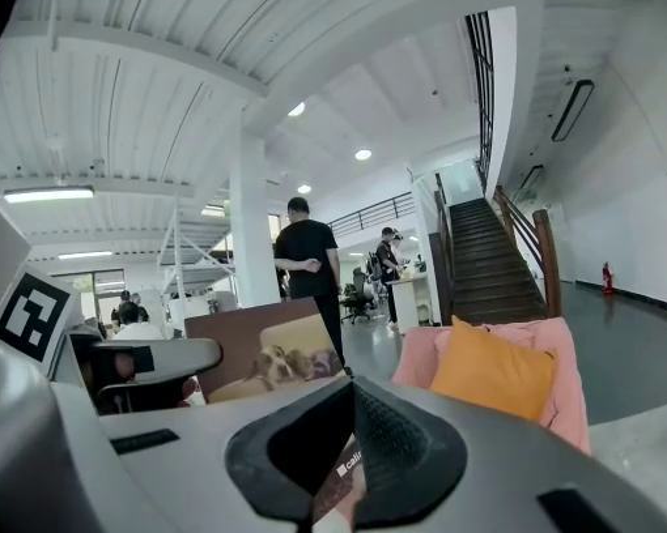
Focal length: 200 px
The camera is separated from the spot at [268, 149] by 5.02 metres.
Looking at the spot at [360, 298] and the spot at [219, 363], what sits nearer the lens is the spot at [219, 363].
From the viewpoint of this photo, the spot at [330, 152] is 5.61 metres away.
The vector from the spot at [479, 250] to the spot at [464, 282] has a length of 0.93 metres.
